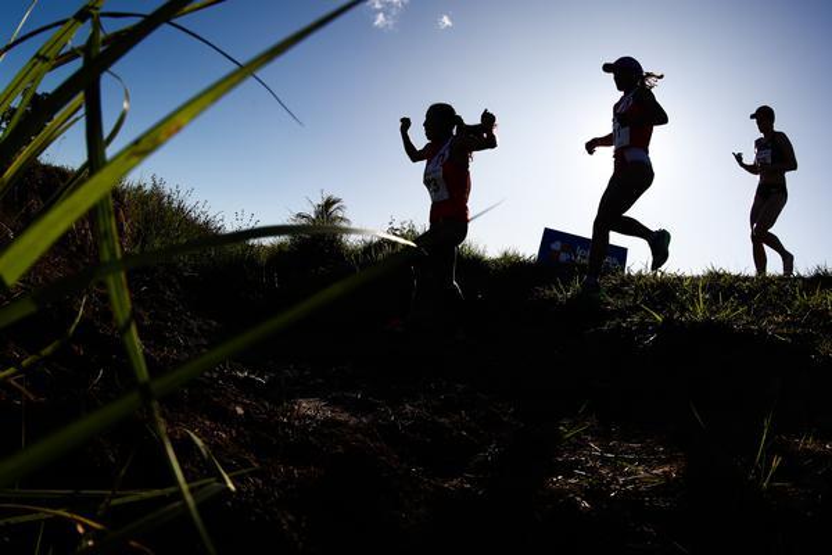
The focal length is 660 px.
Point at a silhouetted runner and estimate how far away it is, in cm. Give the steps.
Position in the image: (627, 165)
Opposite edges: (596, 290), (635, 60)
Size in pixels = √((635 - 596)² + (290 - 60)²) = 233 px
Physical size ≈ 151.1 cm
Depth = focal length × physical size / size in pixels = 660 × 151.1 / 233 = 428.0 cm
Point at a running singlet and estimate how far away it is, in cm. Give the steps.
Position in the image: (447, 183)
Opposite edges: (437, 144), (454, 219)
Size in pixels = √((454 - 437)² + (219 - 144)²) = 77 px
Physical size ≈ 51.5 cm
Depth = focal length × physical size / size in pixels = 660 × 51.5 / 77 = 441.4 cm
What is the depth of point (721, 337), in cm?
330.7
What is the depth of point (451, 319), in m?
4.37
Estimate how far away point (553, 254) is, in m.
6.07
